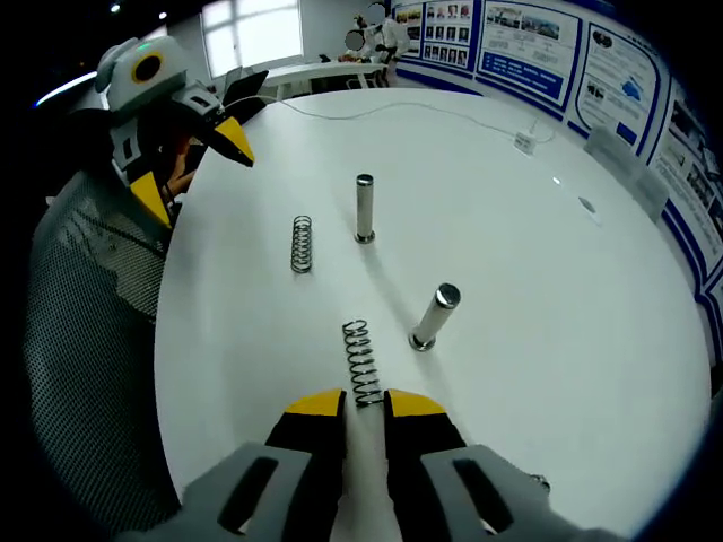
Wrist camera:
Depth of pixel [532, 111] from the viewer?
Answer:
Around 138.1 cm
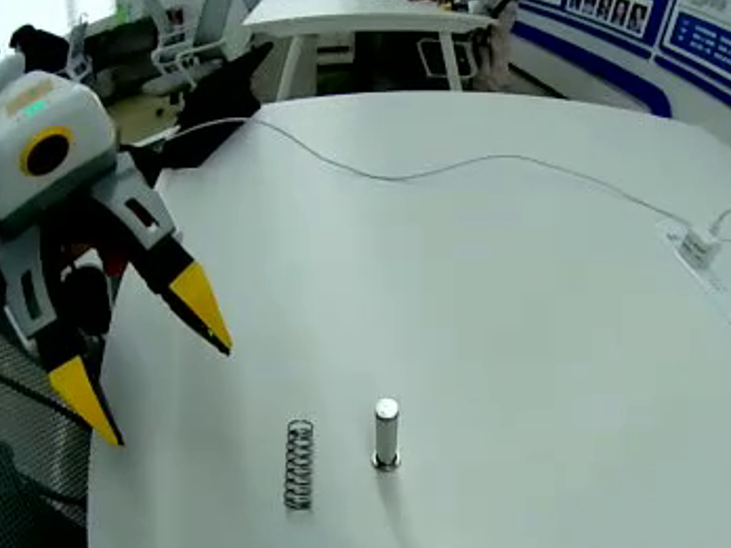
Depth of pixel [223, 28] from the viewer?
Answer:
Around 225.7 cm
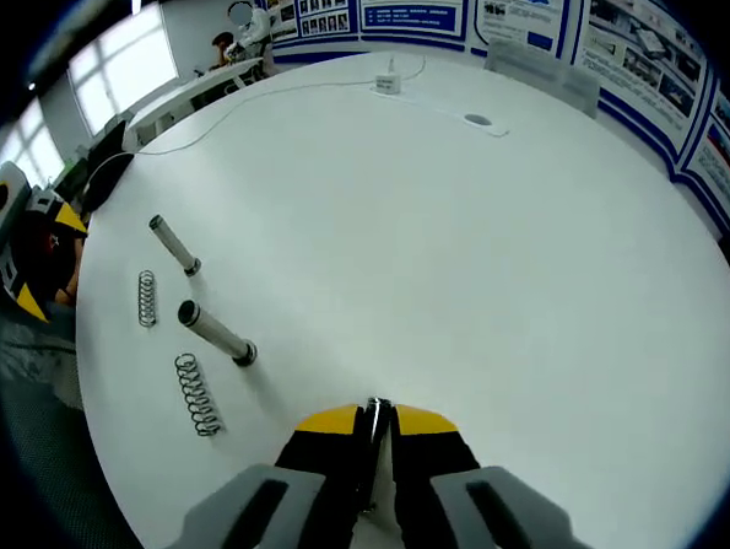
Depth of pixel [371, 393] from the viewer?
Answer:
Around 12.5 cm
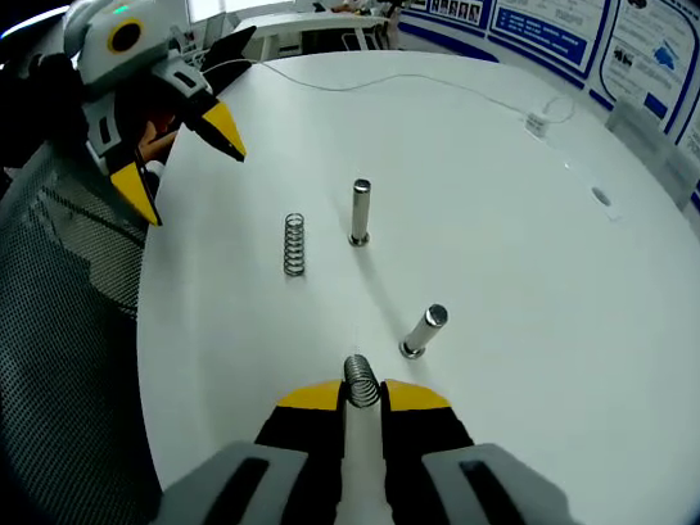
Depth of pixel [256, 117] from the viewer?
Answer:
Around 34.9 cm
